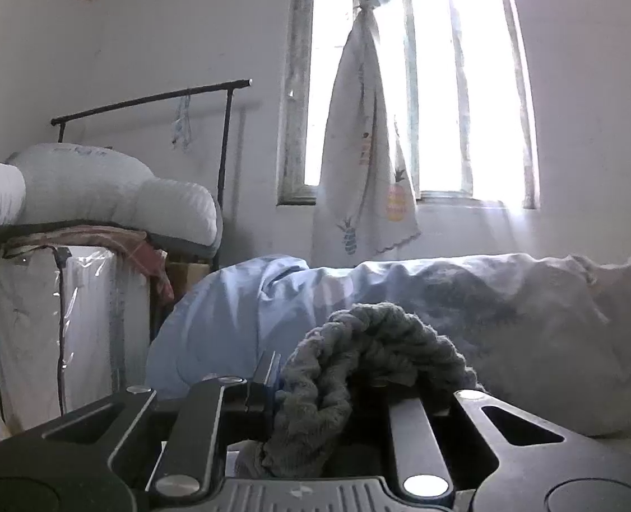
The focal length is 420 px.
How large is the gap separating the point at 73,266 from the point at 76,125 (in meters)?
1.161

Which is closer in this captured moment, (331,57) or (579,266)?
(579,266)

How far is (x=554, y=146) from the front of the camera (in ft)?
3.850

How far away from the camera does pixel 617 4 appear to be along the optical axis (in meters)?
1.053

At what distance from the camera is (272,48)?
1.474 m

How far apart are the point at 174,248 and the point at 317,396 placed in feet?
3.196

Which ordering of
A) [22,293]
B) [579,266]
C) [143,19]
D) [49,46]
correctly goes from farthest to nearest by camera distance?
[143,19], [49,46], [22,293], [579,266]

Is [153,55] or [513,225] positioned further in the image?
[153,55]

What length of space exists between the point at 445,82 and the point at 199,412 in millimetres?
1522

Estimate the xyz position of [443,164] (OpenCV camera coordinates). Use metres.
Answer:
(0.437, -0.314, 1.364)

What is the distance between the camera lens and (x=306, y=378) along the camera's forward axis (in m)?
0.100

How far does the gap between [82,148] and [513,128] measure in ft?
4.411

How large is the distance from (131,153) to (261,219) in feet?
2.077

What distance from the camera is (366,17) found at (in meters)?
1.319

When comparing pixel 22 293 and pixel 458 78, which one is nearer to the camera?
pixel 22 293

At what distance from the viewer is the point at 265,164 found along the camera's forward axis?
1462 millimetres

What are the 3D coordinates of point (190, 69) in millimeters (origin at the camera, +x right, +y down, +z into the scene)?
(-515, -780, 1564)

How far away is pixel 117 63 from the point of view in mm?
1674

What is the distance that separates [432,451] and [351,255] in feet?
3.922

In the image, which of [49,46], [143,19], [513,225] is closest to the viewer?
[513,225]

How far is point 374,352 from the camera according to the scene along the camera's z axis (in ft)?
0.360

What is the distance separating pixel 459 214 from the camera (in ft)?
4.162

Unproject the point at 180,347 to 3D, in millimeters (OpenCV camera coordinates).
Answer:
(-255, 174, 753)
